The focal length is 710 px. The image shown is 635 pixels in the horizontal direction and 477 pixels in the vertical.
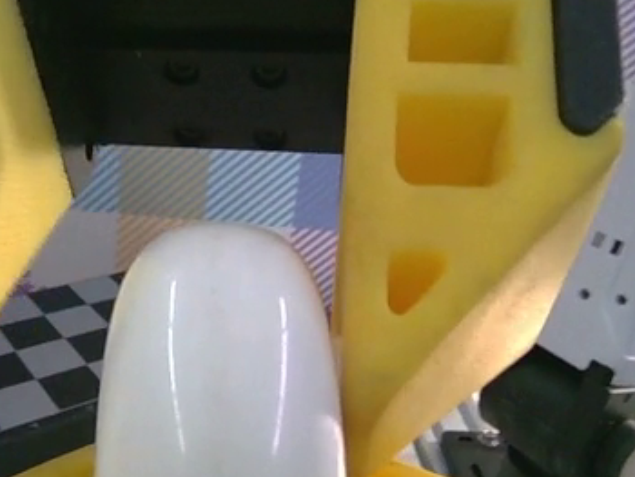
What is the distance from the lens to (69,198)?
0.118 meters

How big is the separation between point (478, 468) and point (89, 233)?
41.2 centimetres

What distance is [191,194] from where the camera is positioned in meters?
0.690

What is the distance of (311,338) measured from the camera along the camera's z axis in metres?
0.062

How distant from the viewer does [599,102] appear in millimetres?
68

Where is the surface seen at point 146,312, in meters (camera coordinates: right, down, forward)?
(-0.015, 0.006, 0.061)

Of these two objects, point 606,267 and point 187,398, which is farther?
point 606,267

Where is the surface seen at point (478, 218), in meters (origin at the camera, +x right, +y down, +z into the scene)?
(0.014, -0.002, 0.064)

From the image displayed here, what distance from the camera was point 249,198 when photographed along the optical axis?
700 millimetres

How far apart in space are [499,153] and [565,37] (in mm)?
13

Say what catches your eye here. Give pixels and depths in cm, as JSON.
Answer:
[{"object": "white charging case", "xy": [222, 450], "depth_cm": 5.2}]

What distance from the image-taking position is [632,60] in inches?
27.64

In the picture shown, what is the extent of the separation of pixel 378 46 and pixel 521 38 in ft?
0.045

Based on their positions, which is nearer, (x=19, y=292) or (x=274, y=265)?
(x=274, y=265)

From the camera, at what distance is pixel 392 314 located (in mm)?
65

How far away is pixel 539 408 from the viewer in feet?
1.335

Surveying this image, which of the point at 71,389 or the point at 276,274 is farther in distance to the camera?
the point at 71,389

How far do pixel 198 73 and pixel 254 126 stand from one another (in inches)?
0.61
